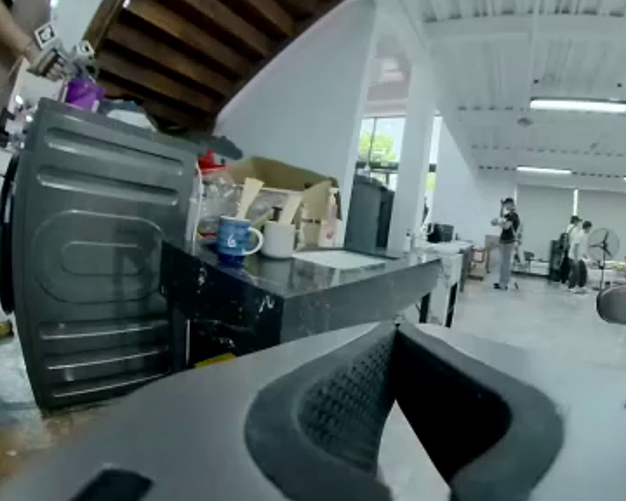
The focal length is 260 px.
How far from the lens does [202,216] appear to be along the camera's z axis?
3.457 ft

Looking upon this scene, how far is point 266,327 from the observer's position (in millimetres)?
442

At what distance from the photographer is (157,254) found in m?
0.845

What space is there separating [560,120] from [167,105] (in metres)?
5.041

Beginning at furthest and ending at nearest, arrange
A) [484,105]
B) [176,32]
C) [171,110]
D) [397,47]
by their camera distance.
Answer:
1. [484,105]
2. [171,110]
3. [397,47]
4. [176,32]

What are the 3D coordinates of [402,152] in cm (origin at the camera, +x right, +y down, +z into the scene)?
(81.6, -91.8, 223.8)

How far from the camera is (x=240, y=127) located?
2.281 metres

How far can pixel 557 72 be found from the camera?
5.160 feet

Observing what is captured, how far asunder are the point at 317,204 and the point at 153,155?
0.626m

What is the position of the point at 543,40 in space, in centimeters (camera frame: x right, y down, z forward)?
(202.2, -189.9, 128.5)

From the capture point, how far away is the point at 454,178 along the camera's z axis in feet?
14.682

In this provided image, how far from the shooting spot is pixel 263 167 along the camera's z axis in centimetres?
140.0

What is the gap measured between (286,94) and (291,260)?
176.3 centimetres

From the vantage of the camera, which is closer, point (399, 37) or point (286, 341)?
point (286, 341)

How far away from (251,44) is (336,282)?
216.5cm

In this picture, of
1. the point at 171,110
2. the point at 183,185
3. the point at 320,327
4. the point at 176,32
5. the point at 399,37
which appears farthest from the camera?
the point at 171,110

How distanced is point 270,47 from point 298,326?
234.6 cm

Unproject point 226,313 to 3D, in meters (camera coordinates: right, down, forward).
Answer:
(-0.163, 0.120, 0.515)

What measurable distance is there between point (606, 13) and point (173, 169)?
9.958 feet

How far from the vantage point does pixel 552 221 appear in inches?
154.66

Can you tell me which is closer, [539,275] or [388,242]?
[388,242]

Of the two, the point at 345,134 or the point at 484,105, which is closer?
the point at 345,134

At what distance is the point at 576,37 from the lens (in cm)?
91.8
